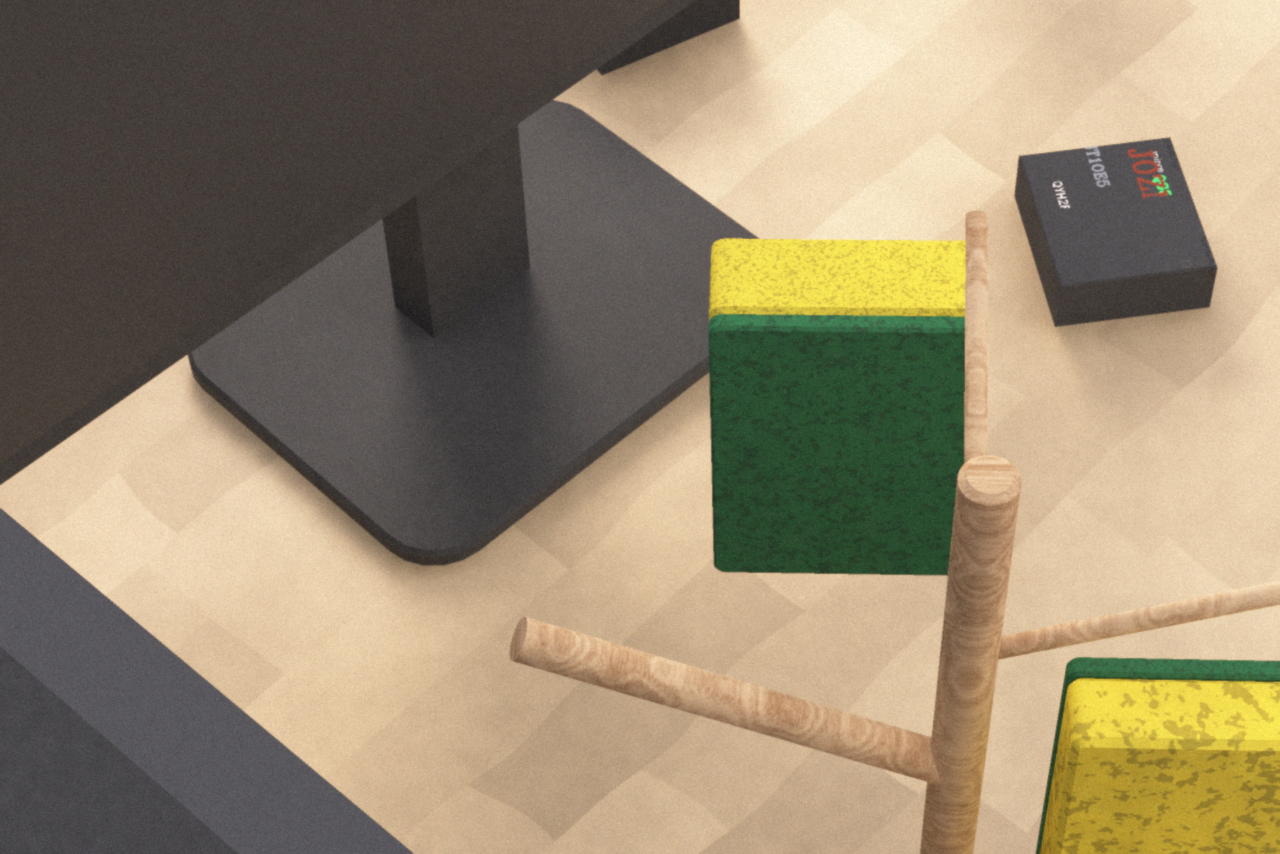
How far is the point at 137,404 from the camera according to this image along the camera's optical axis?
1.186 meters

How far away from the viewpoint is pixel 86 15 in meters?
0.916

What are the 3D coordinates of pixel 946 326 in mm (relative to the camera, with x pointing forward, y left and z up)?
(770, -83, 27)

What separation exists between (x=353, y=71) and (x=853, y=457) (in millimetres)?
307

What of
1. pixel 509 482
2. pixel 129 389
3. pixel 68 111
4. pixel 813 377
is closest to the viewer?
pixel 813 377

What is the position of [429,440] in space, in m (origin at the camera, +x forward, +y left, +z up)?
(1.157, 0.086, -0.005)

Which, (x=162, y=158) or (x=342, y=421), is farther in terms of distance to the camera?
(x=342, y=421)

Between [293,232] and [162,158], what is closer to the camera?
[162,158]

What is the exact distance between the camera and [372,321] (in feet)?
3.931

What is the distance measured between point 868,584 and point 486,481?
6.26 inches

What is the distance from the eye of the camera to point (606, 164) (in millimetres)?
1252

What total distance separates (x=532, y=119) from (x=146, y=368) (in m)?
0.286

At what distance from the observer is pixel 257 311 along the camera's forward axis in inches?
47.37

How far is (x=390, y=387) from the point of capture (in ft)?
3.856

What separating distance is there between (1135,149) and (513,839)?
0.415 m

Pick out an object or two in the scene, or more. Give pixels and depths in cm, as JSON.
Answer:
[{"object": "box", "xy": [1114, 232], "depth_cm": 119.6}]

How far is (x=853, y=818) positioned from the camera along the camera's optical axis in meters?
1.053

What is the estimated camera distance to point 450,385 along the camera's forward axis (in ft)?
3.856
